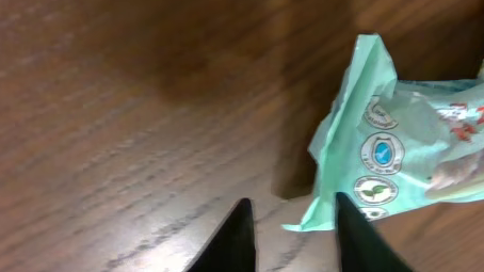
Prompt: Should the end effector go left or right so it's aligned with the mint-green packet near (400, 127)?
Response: Right.

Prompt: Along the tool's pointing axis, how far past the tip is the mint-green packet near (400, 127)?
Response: 0.027 m.

